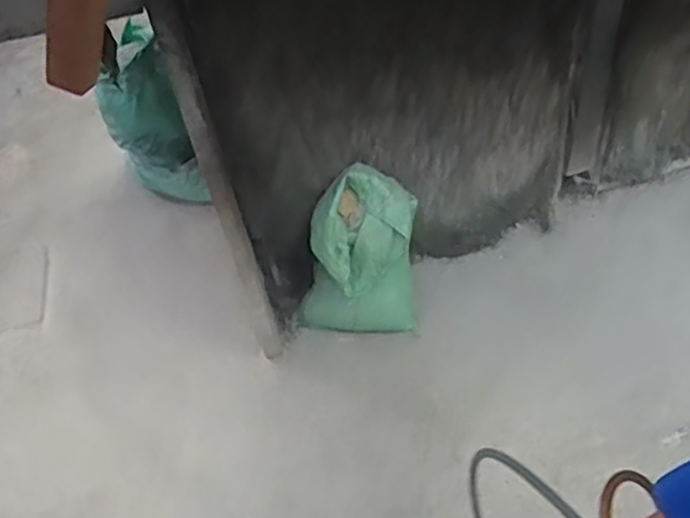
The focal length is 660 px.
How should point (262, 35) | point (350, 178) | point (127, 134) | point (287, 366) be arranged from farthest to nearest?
point (127, 134) → point (287, 366) → point (350, 178) → point (262, 35)

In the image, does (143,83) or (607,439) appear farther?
(143,83)

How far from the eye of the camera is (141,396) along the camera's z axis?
186.7 cm

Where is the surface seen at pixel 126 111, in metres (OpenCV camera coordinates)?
(-0.688, -0.466, 2.099)

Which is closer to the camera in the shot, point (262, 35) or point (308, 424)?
point (262, 35)

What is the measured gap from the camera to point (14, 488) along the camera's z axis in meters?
1.709

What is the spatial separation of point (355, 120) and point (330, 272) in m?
0.404

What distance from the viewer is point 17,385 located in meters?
1.924

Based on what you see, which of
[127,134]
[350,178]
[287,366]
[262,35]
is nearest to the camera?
[262,35]

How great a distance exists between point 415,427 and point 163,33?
1116mm

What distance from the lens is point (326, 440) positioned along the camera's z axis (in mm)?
1730

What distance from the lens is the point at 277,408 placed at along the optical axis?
179.1 centimetres

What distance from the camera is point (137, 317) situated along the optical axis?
2.151 metres

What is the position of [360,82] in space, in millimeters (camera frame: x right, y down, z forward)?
(38, -438, 1639)

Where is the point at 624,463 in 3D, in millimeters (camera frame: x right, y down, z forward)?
(681, 498, 1596)

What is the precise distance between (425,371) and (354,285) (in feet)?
0.990

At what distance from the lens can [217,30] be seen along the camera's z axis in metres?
1.476

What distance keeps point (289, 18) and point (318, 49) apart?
0.103 metres

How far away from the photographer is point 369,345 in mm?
1848

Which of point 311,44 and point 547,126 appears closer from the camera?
point 311,44

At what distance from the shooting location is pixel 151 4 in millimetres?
1140

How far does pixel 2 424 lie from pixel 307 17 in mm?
1353

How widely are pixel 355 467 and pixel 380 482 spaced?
0.074 meters
